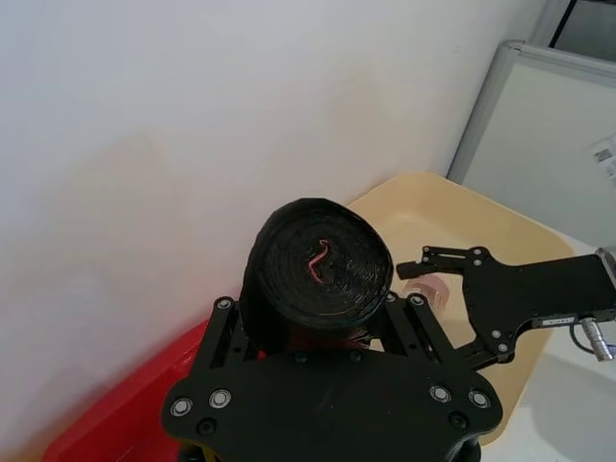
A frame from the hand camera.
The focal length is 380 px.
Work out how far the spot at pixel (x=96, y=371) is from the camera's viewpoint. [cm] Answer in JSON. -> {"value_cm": 28}
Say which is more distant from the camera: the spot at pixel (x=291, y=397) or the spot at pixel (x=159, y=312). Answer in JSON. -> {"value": "spot at pixel (x=159, y=312)"}
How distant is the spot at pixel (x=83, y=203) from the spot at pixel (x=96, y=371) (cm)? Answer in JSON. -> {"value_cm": 14}
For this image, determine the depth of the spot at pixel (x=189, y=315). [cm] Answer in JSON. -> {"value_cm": 33}
